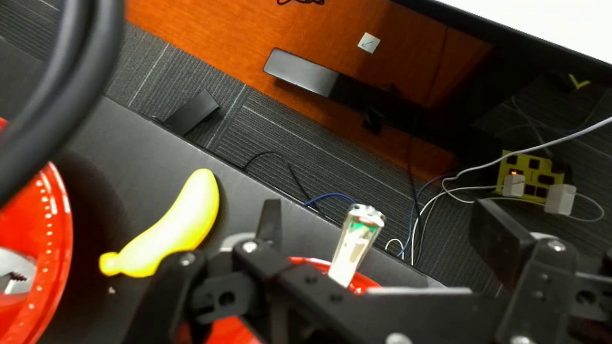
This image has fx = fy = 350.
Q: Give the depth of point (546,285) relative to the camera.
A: 8.9 cm
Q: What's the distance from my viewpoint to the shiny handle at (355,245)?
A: 15.8 cm
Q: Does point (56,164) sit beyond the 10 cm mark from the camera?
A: yes
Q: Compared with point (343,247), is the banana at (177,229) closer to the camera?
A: no
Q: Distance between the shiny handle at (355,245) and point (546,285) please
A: 7.9 cm
